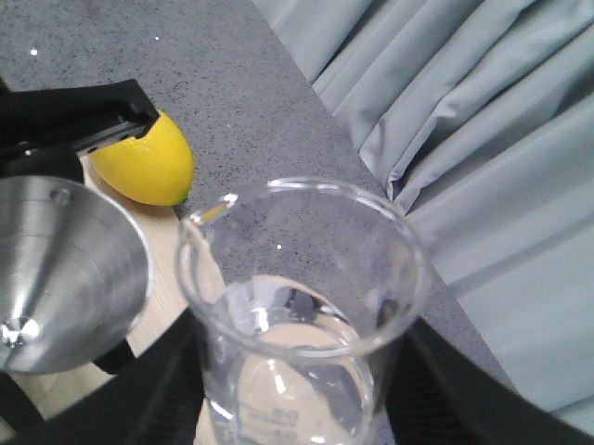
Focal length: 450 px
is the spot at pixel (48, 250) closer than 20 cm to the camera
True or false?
true
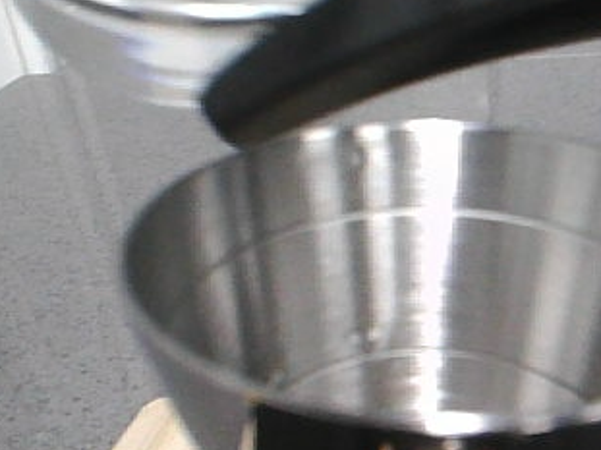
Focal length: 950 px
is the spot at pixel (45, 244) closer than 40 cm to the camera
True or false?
false
